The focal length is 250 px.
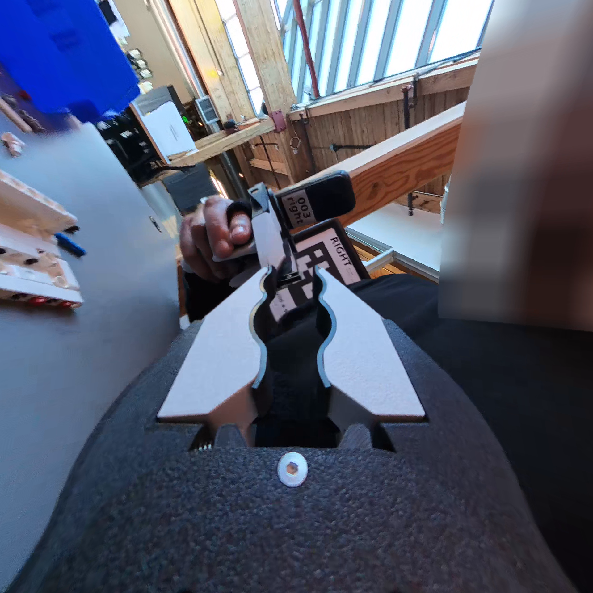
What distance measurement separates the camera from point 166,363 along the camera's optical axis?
0.077 meters

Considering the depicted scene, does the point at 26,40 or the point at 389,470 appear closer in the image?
the point at 389,470

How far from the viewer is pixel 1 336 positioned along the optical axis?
0.329 ft

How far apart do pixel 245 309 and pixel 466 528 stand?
0.275 ft

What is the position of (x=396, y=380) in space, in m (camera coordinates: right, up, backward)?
(0.029, -0.024, -0.073)

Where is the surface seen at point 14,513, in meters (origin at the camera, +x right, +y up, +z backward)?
(-0.086, -0.066, -0.076)

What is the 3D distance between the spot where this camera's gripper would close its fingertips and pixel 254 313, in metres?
0.061

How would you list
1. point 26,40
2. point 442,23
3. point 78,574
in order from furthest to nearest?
point 442,23
point 26,40
point 78,574

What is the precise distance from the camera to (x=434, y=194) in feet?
10.146

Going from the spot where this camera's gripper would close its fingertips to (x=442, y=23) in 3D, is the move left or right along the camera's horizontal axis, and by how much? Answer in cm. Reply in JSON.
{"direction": "right", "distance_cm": 177.6}

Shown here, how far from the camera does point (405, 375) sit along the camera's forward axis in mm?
74

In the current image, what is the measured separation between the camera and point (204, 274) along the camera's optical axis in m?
0.257

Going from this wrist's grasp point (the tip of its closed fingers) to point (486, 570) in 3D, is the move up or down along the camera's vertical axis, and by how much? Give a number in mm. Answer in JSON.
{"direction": "down", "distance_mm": 57}

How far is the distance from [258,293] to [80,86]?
12.82 inches

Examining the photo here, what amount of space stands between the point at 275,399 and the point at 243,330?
19.4 cm

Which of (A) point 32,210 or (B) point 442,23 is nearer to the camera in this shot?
(A) point 32,210

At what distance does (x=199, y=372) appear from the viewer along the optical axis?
74mm

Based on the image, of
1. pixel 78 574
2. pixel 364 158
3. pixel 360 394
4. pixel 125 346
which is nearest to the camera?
pixel 78 574

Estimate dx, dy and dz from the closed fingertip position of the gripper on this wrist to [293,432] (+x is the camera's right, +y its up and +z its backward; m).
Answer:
(-0.003, -0.139, -0.076)

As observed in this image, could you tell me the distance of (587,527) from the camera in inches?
6.03

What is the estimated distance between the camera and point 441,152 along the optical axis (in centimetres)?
94.3

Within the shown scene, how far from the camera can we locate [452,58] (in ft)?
7.729

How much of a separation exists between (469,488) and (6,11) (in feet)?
1.423

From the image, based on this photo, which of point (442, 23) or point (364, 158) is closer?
point (364, 158)

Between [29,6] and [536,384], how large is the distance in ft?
1.809

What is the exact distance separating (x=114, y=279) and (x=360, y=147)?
15.037ft

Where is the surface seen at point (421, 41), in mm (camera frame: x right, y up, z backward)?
(1647, 3375, -3289)
